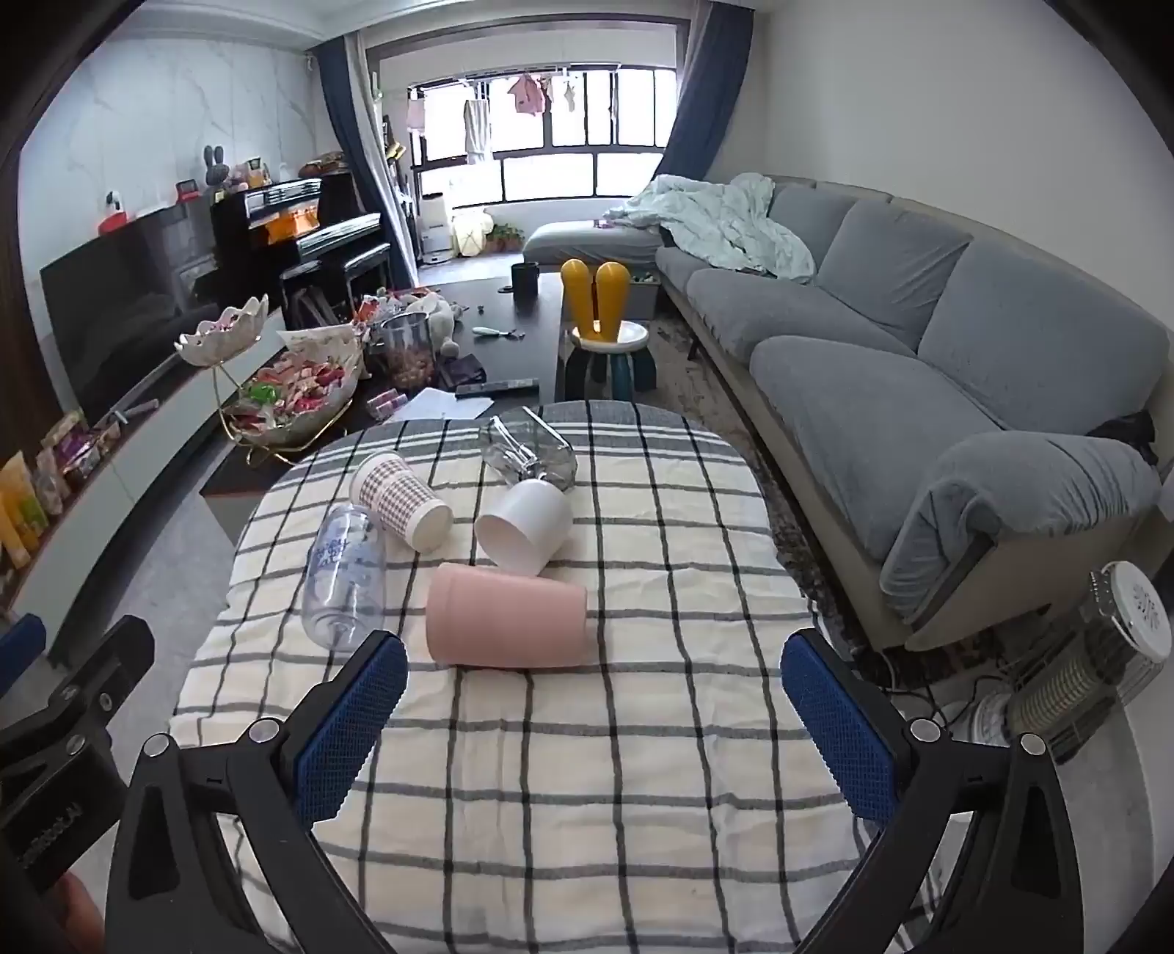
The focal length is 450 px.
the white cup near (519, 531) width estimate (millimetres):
84
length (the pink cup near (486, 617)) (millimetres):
106
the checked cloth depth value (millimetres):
247
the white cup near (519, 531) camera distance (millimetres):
344
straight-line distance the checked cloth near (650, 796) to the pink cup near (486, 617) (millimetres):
161
